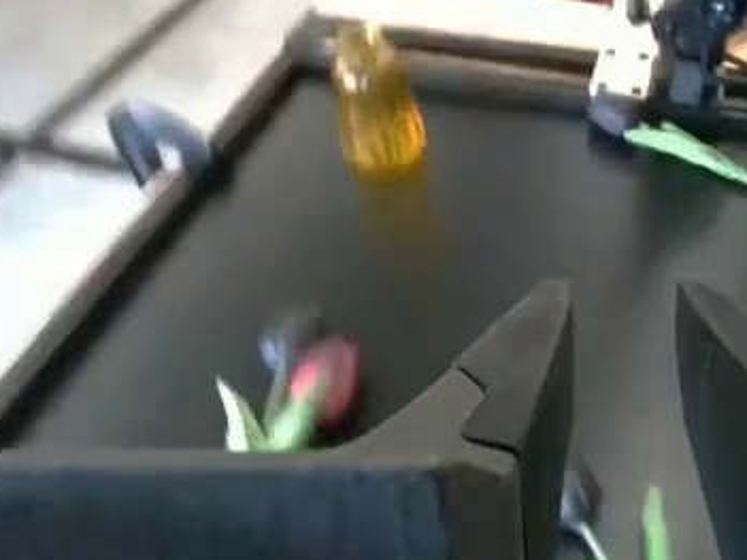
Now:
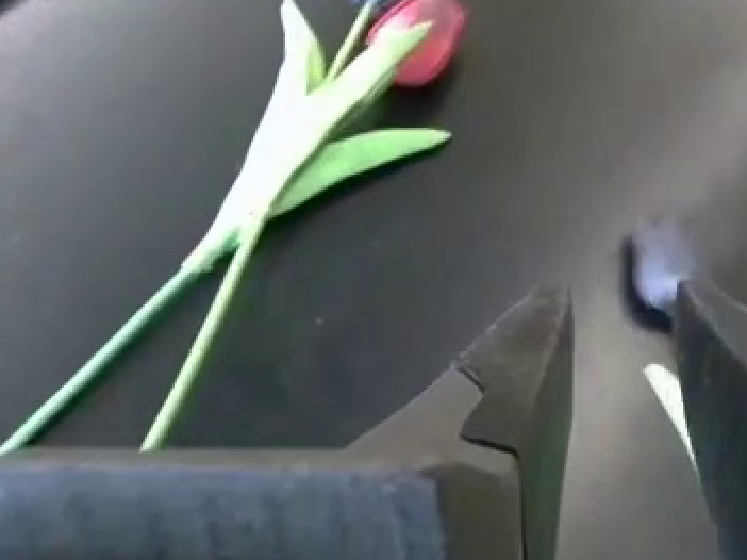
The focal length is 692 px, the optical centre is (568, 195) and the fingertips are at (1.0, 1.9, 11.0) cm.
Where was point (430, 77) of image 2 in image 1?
[344, 409]
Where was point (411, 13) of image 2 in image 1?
[314, 365]
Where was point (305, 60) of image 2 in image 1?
[243, 424]
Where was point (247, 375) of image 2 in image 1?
out of view
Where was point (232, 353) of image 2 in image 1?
out of view
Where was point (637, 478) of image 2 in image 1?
out of view
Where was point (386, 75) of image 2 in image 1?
[307, 421]
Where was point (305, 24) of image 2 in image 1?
[235, 393]
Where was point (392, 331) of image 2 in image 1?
out of view
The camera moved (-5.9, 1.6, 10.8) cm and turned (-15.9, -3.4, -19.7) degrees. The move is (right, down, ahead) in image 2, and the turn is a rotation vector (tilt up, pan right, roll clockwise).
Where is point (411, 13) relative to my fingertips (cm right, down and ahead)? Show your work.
Same point in image 1: (314, 365)
Lens distortion: small
Without the rotation = (314, 365) rotated by (15.9, 3.4, 19.7) degrees = (353, 87)
Disparity in y = 87 − 13 = 74 px
Pixels from centre = 87 − 195 = -108 px
Depth = (focal length × move down − pixels from centre × move ahead) / disparity = (692 × 1.6 − (-108) × 10.8) / 74 = (1107.2 − (-1166.4)) / 74 = 2273.6 / 74 = 30.7 cm
Right of the camera = (x − centre x) × depth / focal length = (411 − 568) × 30.7 / 692 = -7.0 cm
Down from the camera = (y − centre y) × depth / focal length = (13 − 195) × 30.7 / 692 = -8.1 cm
Offset = (right, down, depth) − fingertips = (-7.0, -8.1, 30.7) − (1.0, 1.9, 11.0) = (-8.0, -10.0, 19.7) cm
Between the fingers? no
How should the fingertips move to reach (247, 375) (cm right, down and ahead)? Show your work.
Same point in image 1: out of view, so can't triangulate
Estimated depth ≈ 25.5 cm
Right of the camera = (x − centre x) × depth / focal length = (247 − 568) × 25.5 / 692 = -11.8 cm
Down from the camera = (y − centre y) × depth / focal length = (375 − 195) × 25.5 / 692 = 6.6 cm
Offset = (right, down, depth) − fingertips = (-11.8, 6.6, 25.5) − (1.0, 1.9, 11.0) = (-12.8, 4.7, 14.5) cm
Between the fingers? no
